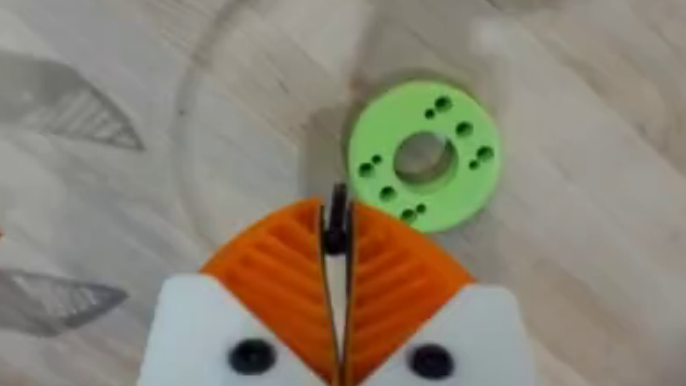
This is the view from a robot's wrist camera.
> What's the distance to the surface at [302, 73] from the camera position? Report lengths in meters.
0.378
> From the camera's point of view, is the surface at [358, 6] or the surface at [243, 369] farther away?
surface at [358, 6]
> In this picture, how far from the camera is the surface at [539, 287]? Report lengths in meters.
0.425
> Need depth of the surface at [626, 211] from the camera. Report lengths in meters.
0.411
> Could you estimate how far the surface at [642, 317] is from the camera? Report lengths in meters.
0.434
